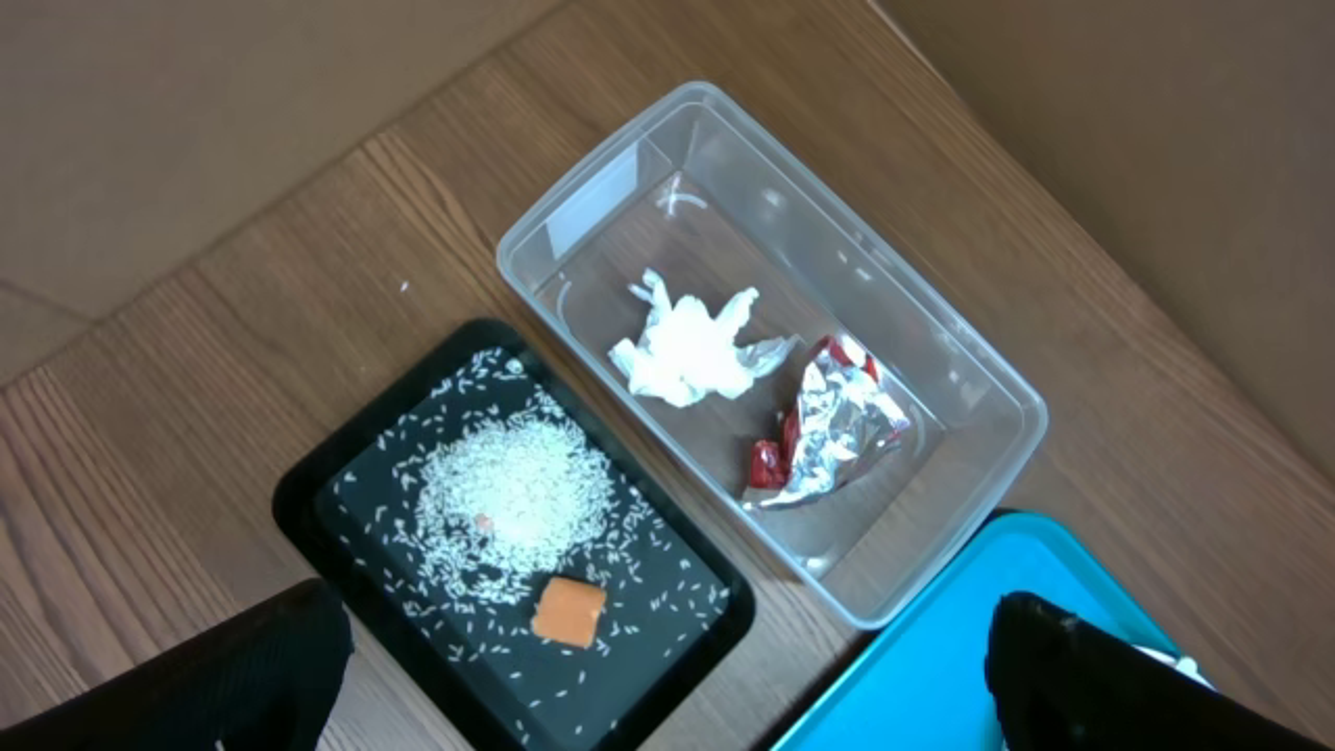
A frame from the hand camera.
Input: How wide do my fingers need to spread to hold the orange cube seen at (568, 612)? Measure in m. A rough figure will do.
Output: approx. 0.04 meters
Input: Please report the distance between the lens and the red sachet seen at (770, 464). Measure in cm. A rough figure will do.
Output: approx. 44 centimeters
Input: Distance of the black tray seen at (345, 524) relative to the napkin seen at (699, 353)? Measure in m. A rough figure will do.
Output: approx. 0.26 meters
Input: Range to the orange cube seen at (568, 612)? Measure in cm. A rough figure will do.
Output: approx. 43 centimeters
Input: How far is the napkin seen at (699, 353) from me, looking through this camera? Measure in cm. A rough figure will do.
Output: approx. 46 centimeters
